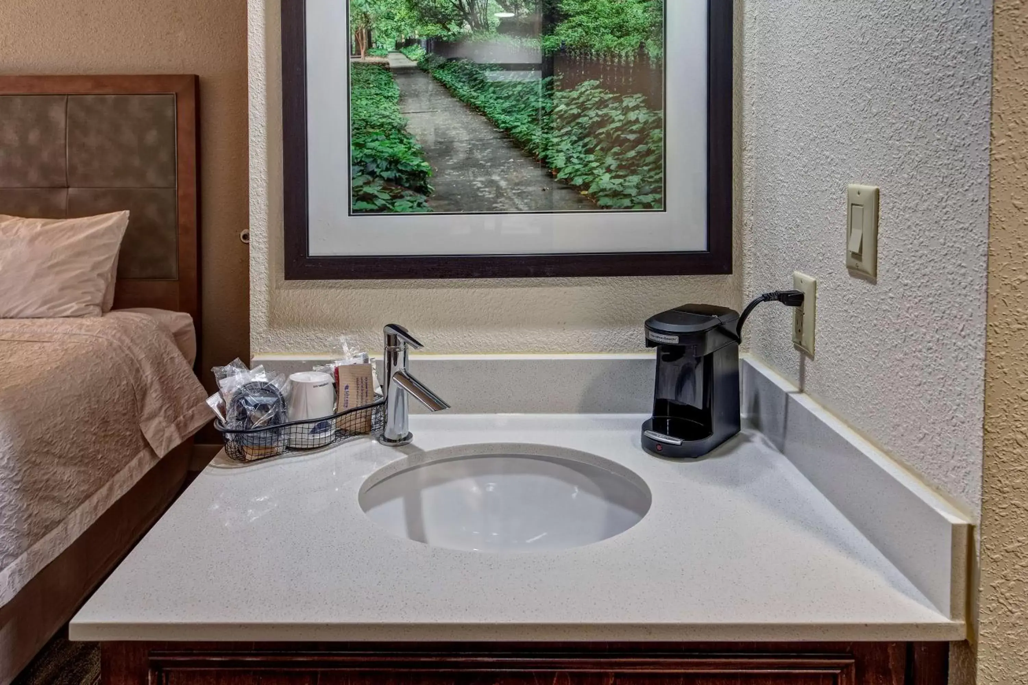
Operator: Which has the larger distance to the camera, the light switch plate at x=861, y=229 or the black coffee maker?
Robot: The black coffee maker
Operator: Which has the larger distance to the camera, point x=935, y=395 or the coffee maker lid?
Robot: The coffee maker lid
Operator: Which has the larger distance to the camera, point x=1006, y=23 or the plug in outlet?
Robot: The plug in outlet
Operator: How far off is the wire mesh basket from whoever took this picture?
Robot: Roughly 1.52 m
